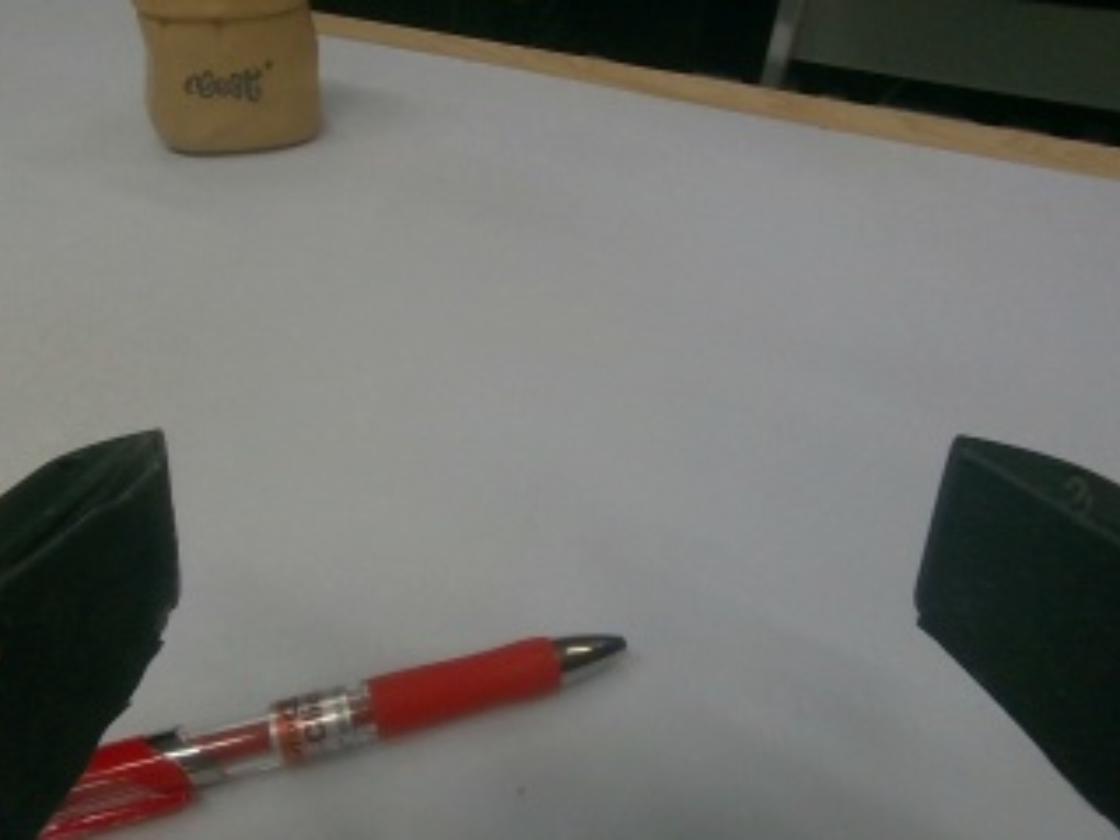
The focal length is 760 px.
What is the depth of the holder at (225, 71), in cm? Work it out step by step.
Physical size ~ 7.3 cm
Edges: (148, 77), (316, 77)
Size in the image = 316 - 148 = 168 px
Depth = focal length * physical size / size in the image = 760 * 7.3 / 168 = 33.0 cm
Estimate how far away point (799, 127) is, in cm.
37.1
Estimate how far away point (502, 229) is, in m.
0.301
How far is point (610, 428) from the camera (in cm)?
21.7
